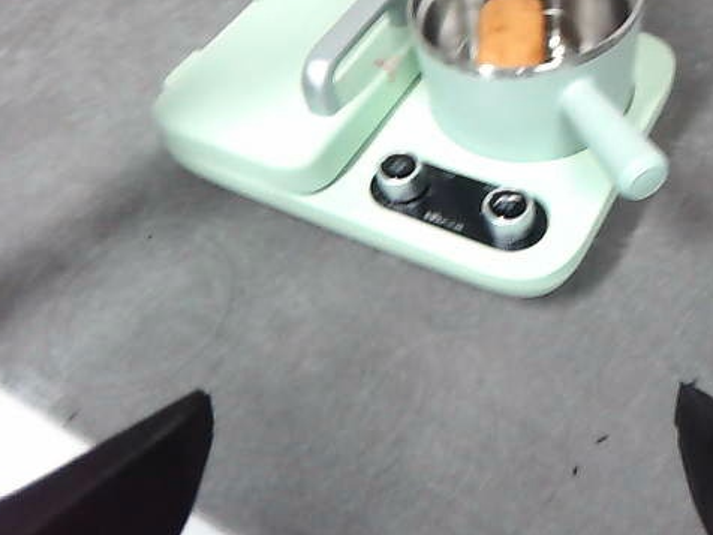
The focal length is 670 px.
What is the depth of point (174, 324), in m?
0.509
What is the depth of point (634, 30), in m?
0.431
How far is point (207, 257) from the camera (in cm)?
54.3
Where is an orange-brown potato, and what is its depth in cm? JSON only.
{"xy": [510, 29], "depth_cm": 43.9}
